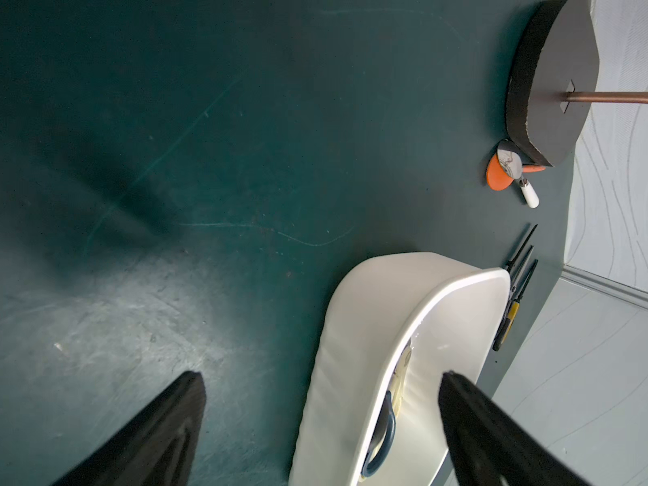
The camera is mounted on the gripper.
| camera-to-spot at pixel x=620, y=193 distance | 47 cm. |
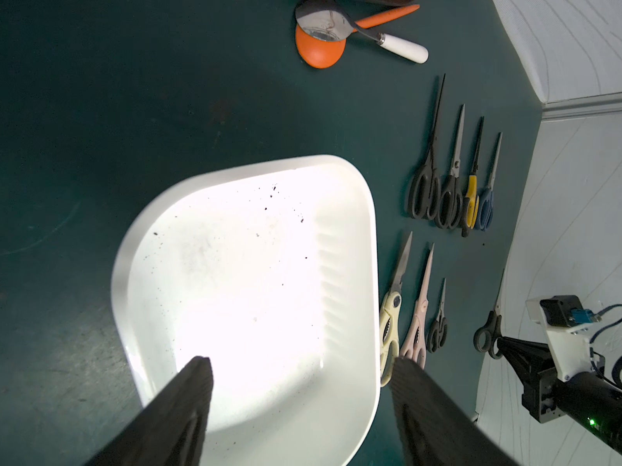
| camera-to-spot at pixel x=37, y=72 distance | 12 cm. |
